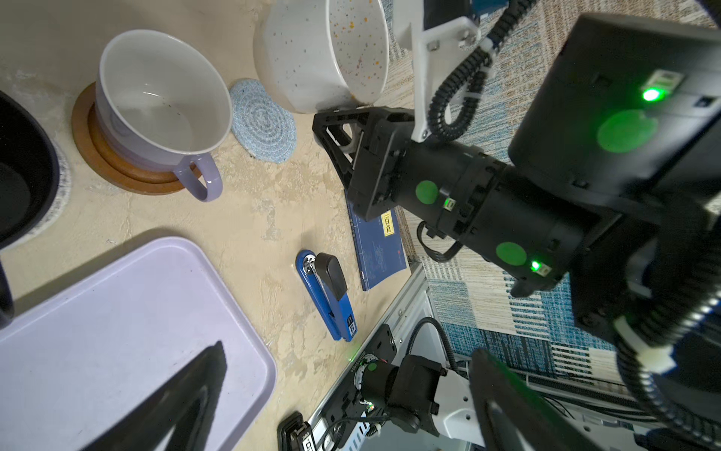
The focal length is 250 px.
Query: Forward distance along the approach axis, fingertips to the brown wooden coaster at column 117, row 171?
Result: Roughly 6.2 in.
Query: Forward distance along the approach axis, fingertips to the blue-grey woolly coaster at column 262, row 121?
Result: Roughly 11.9 in.
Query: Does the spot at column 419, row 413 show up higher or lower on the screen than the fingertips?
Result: In the picture, the spot at column 419, row 413 appears lower than the fingertips.
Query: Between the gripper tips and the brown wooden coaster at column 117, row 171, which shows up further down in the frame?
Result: In the frame, the gripper tips appear further down.
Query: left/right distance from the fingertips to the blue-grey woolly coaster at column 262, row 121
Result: Probably 4.6 in left.
